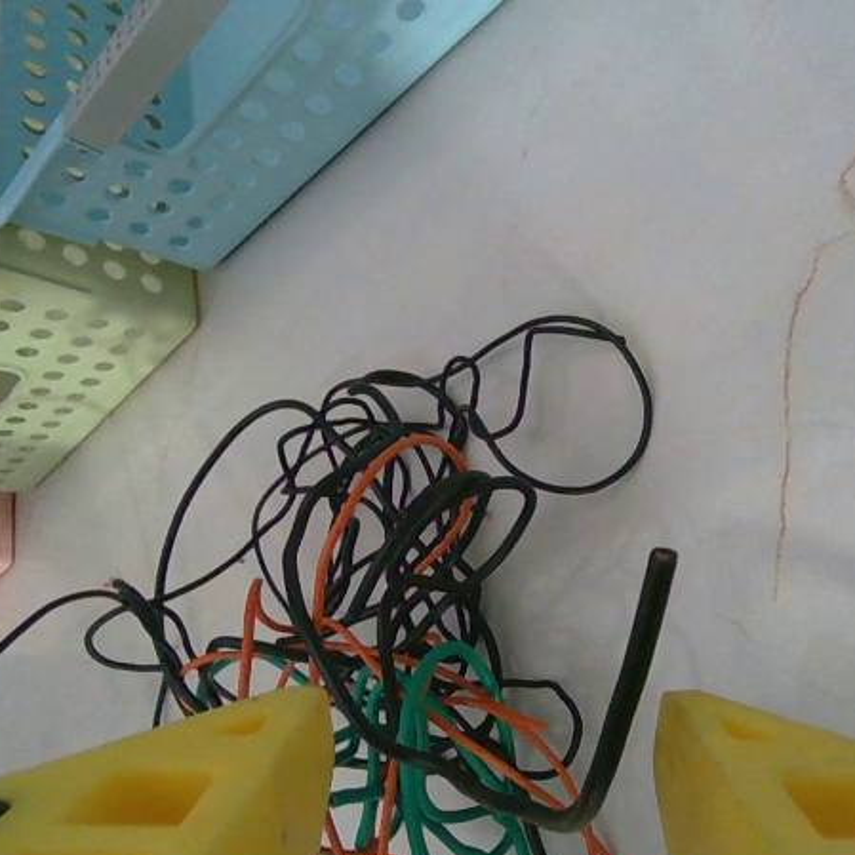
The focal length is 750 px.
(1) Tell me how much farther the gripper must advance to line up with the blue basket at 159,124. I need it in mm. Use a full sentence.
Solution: The approach depth from the fingertips to the blue basket at 159,124 is about 290 mm.
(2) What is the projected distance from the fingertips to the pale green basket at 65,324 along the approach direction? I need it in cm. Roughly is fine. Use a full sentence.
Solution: To be level with the pale green basket at 65,324, the gripper must still advance 21 cm.
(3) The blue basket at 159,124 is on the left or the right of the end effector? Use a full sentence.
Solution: To bring the tool in line with the blue basket at 159,124, nudge it left.
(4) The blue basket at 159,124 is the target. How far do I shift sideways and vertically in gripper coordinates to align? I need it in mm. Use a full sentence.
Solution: The alignment correction needed for the blue basket at 159,124 in the end effector's frame is 148 mm left and 56 mm up.
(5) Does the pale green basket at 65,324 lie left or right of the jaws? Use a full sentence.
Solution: Horizontally, the pale green basket at 65,324 is offset from the gripper to the left.
